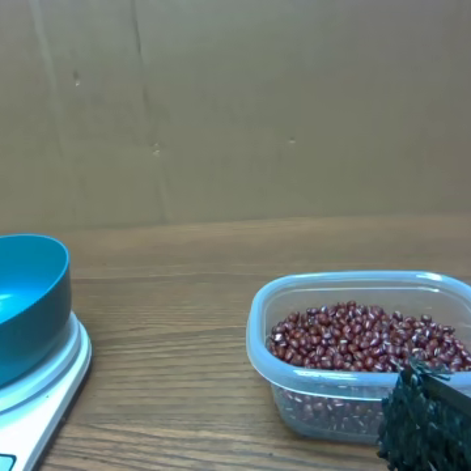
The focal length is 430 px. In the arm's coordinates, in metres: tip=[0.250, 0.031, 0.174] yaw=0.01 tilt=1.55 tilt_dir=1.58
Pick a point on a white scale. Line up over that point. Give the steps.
White scale: pixel (24, 410)
Where the gripper would land: below the picture
Offset right in the picture ≈ -0.143 m
Offset up in the picture ≈ 0.156 m
Picture right, in the arm's axes = (cos(yaw), sin(yaw)) = (cos(0.01), sin(0.01)) = (1.000, 0.010)
Picture up, in the arm's axes = (-sin(yaw), cos(yaw)) = (-0.010, 1.000)
Move = offset right × picture right + offset up × picture up = -0.143 × (1.000, 0.010) + 0.156 × (-0.010, 1.000) = (-0.145, 0.155) m
Target = tip + move = (0.250, 0.031) + (-0.145, 0.155) = (0.105, 0.186) m
Length of the move = √((-0.145)² + 0.155²) = 0.212 m
Lined up already (within 0.02 m)? 0.212 ≥ 0.02, so no
